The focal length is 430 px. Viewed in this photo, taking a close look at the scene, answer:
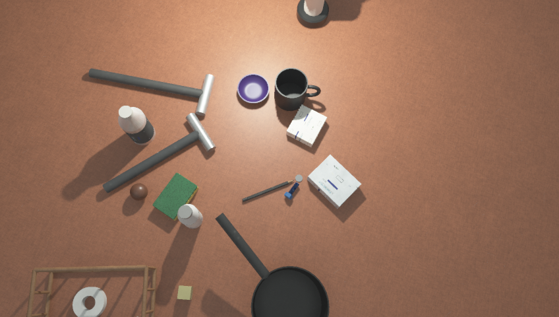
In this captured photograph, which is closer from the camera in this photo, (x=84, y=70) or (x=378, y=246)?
(x=378, y=246)

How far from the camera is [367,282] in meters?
1.04

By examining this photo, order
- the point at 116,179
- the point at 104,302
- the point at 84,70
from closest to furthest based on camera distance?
the point at 104,302 → the point at 116,179 → the point at 84,70

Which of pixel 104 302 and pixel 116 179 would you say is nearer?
pixel 104 302

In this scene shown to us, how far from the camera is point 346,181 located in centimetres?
107.8

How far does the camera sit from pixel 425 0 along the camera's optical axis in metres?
1.27

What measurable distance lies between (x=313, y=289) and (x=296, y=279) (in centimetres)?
4.6

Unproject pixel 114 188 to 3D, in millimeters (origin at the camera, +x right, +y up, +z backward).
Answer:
(-410, -74, -1069)

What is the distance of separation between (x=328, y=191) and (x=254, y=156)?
8.34 inches

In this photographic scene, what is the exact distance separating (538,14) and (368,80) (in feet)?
1.85

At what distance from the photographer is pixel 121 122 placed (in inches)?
39.59

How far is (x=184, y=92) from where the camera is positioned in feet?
3.74

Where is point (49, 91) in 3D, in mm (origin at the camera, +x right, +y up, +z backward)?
(-616, 179, -1151)

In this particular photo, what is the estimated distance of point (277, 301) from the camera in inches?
40.13

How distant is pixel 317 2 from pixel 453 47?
415 millimetres

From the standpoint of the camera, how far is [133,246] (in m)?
1.05

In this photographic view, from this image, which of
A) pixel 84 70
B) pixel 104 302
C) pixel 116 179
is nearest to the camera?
pixel 104 302

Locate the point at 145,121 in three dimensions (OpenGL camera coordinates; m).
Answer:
(-0.322, 0.089, -1.033)

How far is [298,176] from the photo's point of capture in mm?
1108

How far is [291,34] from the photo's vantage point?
4.016ft

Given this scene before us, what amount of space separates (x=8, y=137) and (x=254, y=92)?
2.113 feet

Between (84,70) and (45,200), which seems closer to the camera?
(45,200)

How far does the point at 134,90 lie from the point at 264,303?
2.130 feet
